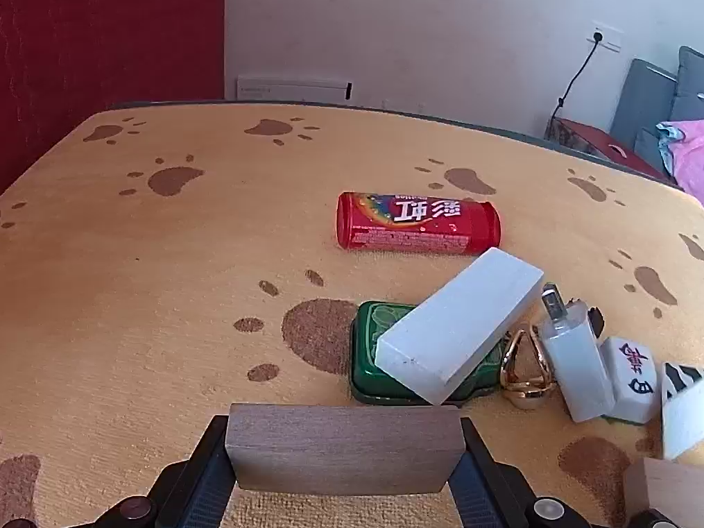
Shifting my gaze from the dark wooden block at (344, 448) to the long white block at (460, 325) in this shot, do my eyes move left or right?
right
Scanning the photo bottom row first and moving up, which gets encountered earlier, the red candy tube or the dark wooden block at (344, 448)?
the dark wooden block
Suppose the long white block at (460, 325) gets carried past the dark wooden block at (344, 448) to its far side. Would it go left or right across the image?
left
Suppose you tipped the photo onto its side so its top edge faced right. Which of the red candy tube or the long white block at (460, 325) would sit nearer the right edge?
the red candy tube
